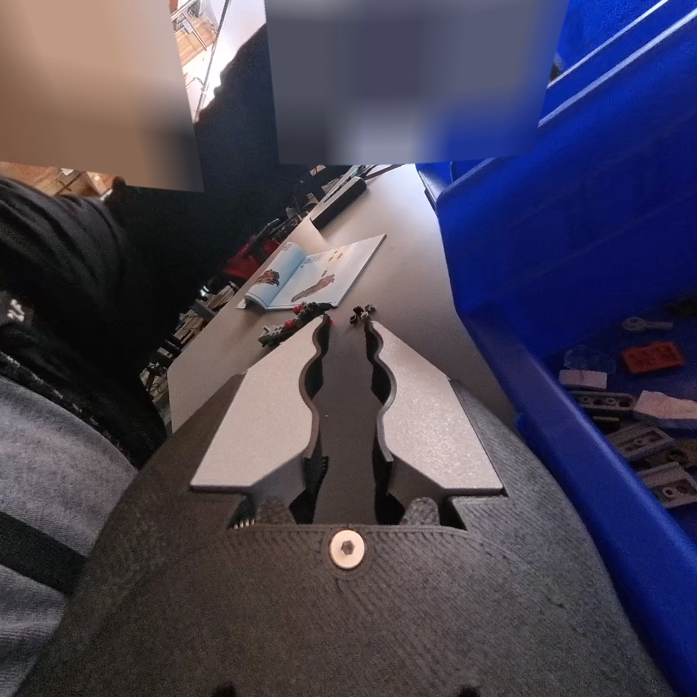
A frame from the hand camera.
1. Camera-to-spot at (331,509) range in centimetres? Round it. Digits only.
18
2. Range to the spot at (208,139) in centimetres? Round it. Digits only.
27
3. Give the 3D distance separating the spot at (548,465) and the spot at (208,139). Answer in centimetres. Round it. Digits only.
35
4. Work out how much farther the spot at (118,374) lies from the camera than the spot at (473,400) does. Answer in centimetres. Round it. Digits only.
22
